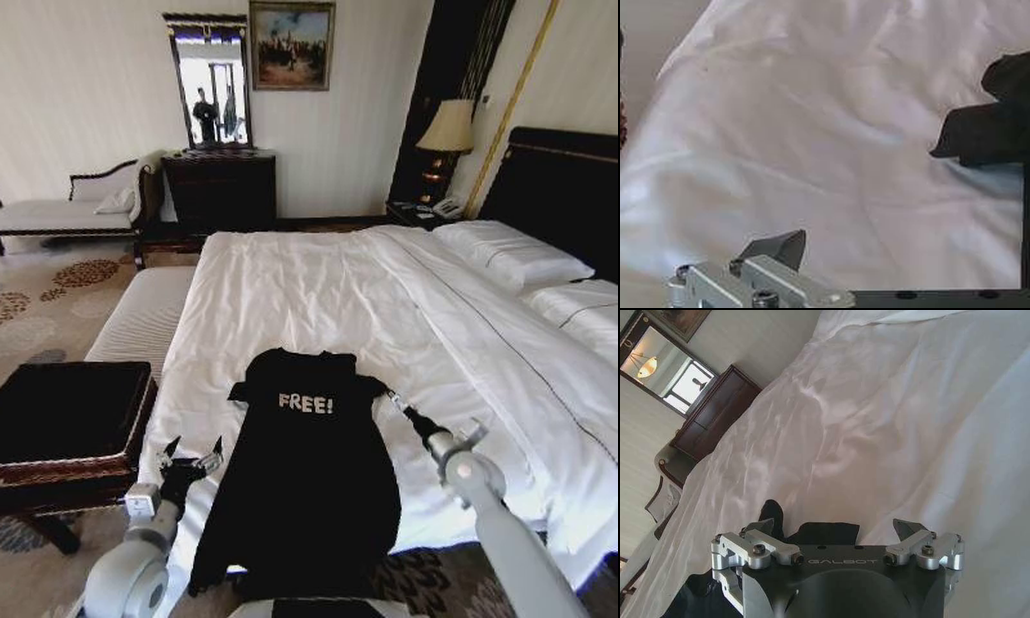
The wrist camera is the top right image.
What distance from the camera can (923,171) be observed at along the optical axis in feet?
1.383

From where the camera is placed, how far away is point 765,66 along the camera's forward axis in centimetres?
50.1

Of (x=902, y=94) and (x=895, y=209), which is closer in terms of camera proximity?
(x=895, y=209)

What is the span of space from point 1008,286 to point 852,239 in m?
0.097

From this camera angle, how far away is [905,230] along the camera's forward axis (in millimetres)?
369

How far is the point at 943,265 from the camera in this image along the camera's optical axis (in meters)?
0.345

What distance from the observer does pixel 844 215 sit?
0.369 metres

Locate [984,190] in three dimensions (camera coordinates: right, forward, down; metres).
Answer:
(0.116, 0.405, 0.027)

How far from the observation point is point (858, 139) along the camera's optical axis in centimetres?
44.4

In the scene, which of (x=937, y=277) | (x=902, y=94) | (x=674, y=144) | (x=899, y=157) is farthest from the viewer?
(x=902, y=94)

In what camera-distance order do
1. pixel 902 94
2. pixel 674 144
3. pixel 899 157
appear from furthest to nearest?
pixel 902 94 → pixel 899 157 → pixel 674 144

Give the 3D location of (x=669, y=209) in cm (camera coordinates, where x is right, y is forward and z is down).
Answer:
(-8.2, 32.3, 2.9)

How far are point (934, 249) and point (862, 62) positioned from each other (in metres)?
0.263

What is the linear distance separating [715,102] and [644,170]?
8.6 cm

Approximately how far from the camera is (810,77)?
20.03 inches

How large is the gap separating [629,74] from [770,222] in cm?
66.3

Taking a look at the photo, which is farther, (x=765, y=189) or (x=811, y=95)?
(x=811, y=95)

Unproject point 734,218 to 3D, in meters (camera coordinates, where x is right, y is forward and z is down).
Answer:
(-0.049, 0.331, 0.035)

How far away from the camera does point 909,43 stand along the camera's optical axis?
2.041 ft

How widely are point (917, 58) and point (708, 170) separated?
31.2cm

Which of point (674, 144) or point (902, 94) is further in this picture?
point (902, 94)

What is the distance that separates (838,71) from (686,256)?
0.932 feet

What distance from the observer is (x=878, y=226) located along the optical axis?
0.368 metres
